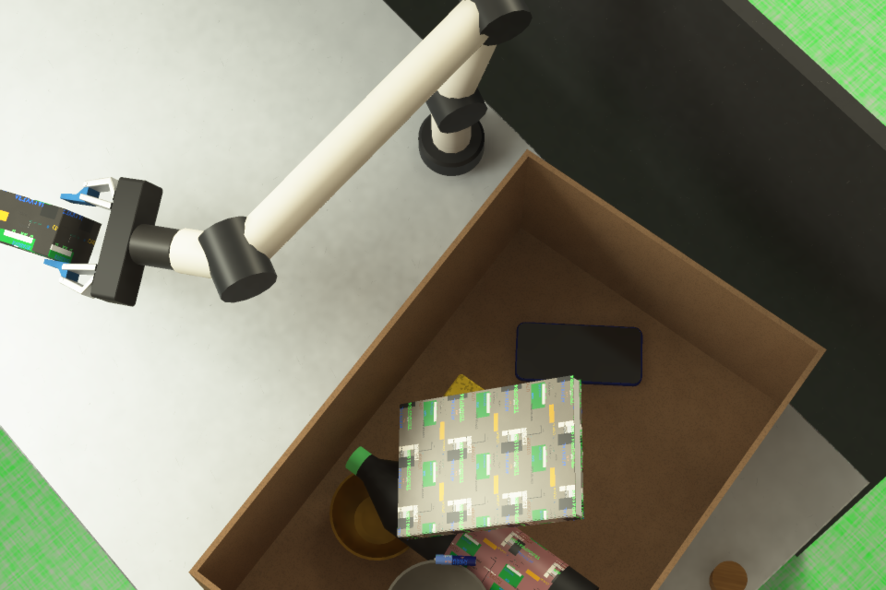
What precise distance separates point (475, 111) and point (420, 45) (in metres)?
0.192

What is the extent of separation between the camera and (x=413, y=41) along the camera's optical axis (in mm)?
2132

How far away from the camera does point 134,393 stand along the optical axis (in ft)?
6.476

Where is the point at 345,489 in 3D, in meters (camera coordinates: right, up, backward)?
(-0.114, -0.228, -1.899)

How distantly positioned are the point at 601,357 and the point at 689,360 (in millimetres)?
109

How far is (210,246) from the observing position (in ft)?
5.597

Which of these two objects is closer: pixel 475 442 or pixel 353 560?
pixel 475 442

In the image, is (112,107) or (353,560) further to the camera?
(112,107)

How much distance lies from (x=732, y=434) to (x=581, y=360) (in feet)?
0.658

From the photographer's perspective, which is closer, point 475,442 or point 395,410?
point 475,442

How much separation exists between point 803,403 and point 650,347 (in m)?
0.401

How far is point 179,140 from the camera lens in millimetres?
2086

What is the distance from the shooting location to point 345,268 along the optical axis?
2.026 metres

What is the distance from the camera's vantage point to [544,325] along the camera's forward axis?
1987 millimetres

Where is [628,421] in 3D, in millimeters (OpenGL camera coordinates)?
(223, -153, -1955)

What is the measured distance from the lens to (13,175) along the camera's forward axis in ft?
6.797

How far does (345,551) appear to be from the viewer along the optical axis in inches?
74.97
